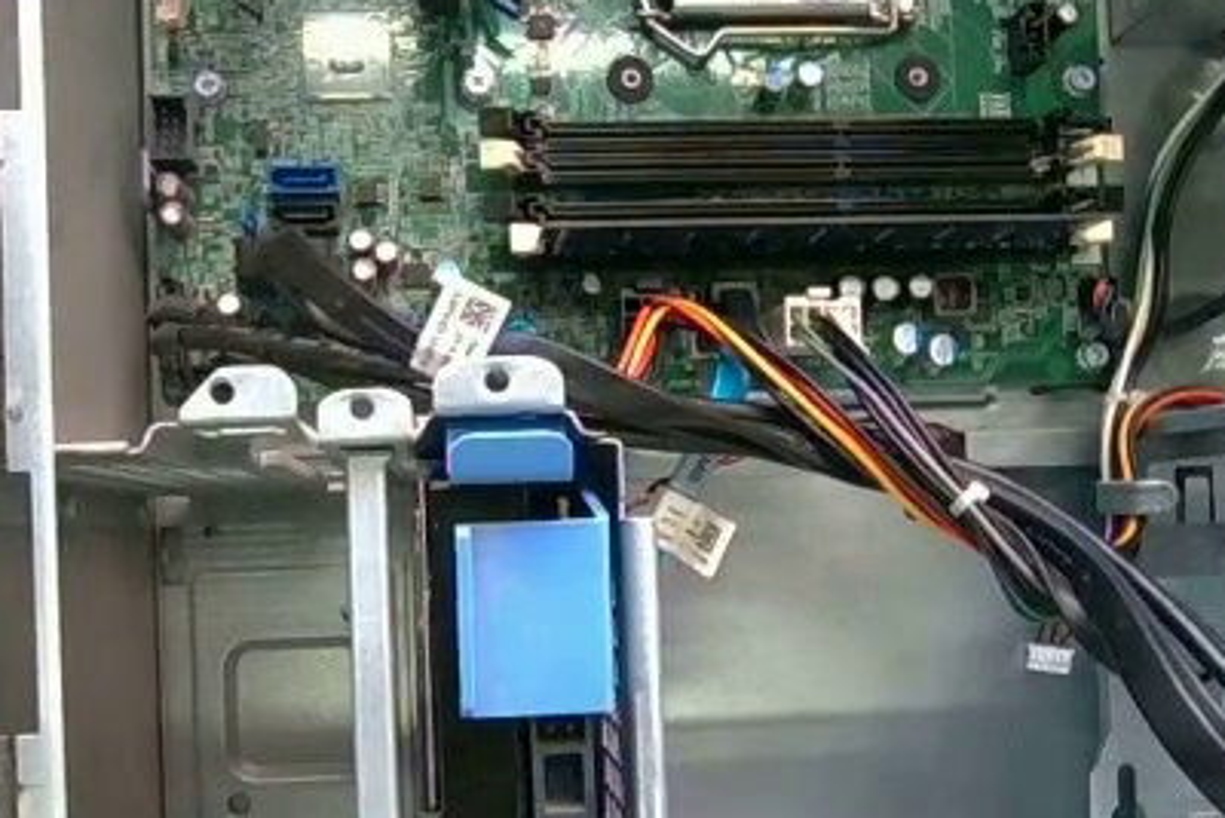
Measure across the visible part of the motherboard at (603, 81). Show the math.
Real span ≈ 24.4 cm
Opposite edges: (148, 81), (1100, 81)
Span in pixels = 1100 - 148 = 952 px
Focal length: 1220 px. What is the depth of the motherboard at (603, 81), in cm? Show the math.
Depth = focal length × real span / span in pixels = 1220 × 24.4 / 952 = 31.3 cm
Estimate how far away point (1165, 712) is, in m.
0.21
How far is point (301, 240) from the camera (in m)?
0.25
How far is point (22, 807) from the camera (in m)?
0.15
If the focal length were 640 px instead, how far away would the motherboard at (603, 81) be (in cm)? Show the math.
Depth = focal length × real span / span in pixels = 640 × 24.4 / 952 = 16.4 cm
